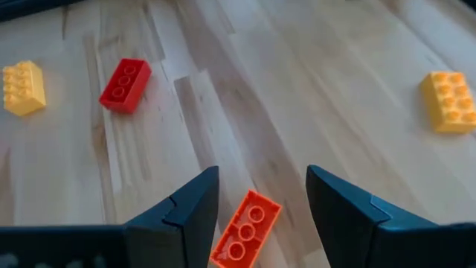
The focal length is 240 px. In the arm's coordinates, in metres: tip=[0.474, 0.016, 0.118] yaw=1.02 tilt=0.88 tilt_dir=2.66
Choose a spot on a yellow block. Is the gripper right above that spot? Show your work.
Yellow block: pixel (24, 91)
Where the gripper would land: (266, 218)
Gap right in the picture ≈ -0.271 m
Gap up in the picture ≈ 0.141 m
Picture right, in the arm's axes = (cos(yaw), sin(yaw)) = (cos(1.02), sin(1.02)) = (0.523, 0.852)
Picture up, in the arm's axes = (-sin(yaw), cos(yaw)) = (-0.852, 0.523)
Move = gap right × picture right + gap up × picture up = -0.271 × (0.523, 0.852) + 0.141 × (-0.852, 0.523) = (-0.262, -0.157) m
Goal = tip + move = (0.474, 0.016) + (-0.262, -0.157) = (0.212, -0.141) m
Length of the move = √((-0.262)² + (-0.157)²) = 0.305 m
Lined up (within 0.02 m)? 0.305 ≥ 0.02, so no
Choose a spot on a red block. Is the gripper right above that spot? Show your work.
Red block: pixel (120, 99)
Where the gripper would land: (266, 218)
Gap right in the picture ≈ -0.153 m
Gap up in the picture ≈ 0.124 m
Picture right, in the arm's axes = (cos(yaw), sin(yaw)) = (cos(1.02), sin(1.02)) = (0.523, 0.852)
Picture up, in the arm's axes = (-sin(yaw), cos(yaw)) = (-0.852, 0.523)
Move = gap right × picture right + gap up × picture up = -0.153 × (0.523, 0.852) + 0.124 × (-0.852, 0.523) = (-0.186, -0.066) m
Goal = tip + move = (0.474, 0.016) + (-0.186, -0.066) = (0.288, -0.050) m
Length of the move = √((-0.186)² + (-0.066)²) = 0.197 m
Lined up (within 0.02 m)? 0.197 ≥ 0.02, so no
